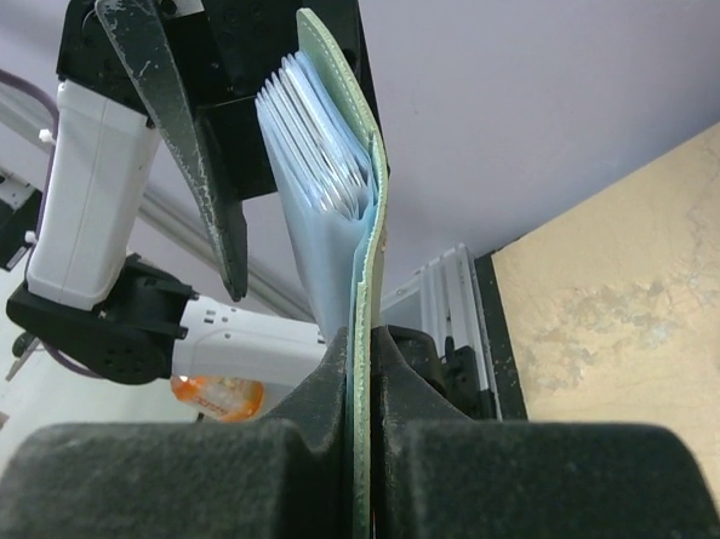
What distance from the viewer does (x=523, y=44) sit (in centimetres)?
54.2

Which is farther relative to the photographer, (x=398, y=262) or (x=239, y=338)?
(x=398, y=262)

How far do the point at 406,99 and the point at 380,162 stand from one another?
516 millimetres

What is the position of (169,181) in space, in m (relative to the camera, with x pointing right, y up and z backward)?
(-0.274, 0.127, -0.689)

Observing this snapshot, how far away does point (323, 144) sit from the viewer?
0.426 feet

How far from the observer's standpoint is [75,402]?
2.472 m

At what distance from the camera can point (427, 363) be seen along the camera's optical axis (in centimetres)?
47.8

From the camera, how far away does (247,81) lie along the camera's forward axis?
203 mm

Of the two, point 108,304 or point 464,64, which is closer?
point 108,304

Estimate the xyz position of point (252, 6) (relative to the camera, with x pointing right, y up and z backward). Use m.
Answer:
(-0.042, 0.103, -0.189)

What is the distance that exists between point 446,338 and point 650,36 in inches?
16.68

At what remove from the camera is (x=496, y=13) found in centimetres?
52.6

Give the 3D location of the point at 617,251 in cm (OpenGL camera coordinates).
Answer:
(29.5, 2.1, -53.8)

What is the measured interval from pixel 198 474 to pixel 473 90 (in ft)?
2.025

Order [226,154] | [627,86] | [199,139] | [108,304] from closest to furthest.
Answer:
[199,139] → [226,154] → [108,304] → [627,86]

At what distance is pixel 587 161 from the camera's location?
0.626 metres

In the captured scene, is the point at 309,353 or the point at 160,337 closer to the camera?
the point at 160,337

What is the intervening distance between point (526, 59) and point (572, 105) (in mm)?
84

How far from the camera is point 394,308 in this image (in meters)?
0.783

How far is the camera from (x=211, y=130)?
212 millimetres

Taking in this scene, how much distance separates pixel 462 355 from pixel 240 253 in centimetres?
45.1

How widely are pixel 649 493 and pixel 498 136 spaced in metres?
0.638

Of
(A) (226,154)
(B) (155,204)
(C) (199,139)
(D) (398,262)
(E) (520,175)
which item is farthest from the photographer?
(D) (398,262)
